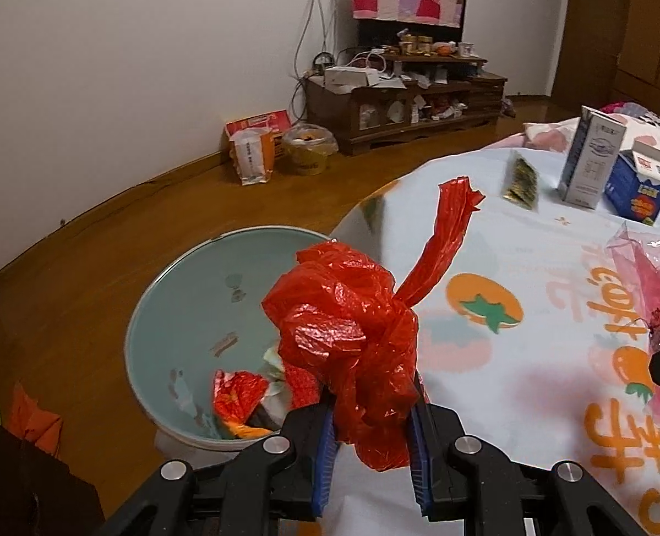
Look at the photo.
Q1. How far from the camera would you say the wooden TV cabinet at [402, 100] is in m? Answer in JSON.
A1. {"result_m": 1.789}

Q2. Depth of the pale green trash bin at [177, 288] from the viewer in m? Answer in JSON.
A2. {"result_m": 0.332}

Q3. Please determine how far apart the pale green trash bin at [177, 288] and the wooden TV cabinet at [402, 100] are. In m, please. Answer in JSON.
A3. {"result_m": 1.857}

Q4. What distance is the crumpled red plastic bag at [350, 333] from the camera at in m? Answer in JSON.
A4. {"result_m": 0.091}

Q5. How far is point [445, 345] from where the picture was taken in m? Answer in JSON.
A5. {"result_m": 0.195}

